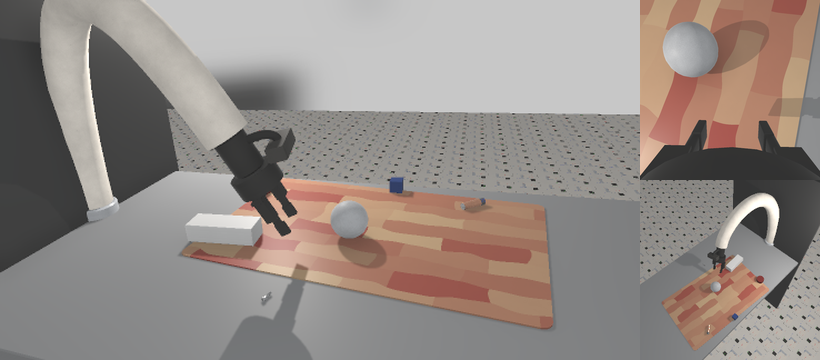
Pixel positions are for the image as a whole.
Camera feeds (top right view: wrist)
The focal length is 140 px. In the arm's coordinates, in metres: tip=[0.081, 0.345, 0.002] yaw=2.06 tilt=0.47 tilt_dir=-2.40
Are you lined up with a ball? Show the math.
Ball: pixel (690, 49)
Spot straight below the gripper: (737, 127)
Error right in the image ≈ -0.044 m
Error up in the image ≈ 0.080 m
Image right, in the arm's axes = (cos(yaw), sin(yaw)) = (cos(2.06), sin(2.06)) = (-0.470, 0.883)
Image up, in the arm's axes = (-sin(yaw), cos(yaw)) = (-0.883, -0.470)
Move = error right × image right + error up × image up = -0.044 × (-0.470, 0.883) + 0.080 × (-0.883, -0.470) = (-0.050, -0.076) m
Goal = tip + move = (0.081, 0.345) + (-0.050, -0.076) = (0.031, 0.269) m
Distance to move = √((-0.050)² + (-0.076)²) = 0.091 m
Lined up (within 0.02 m)? 0.091 ≥ 0.02, so no
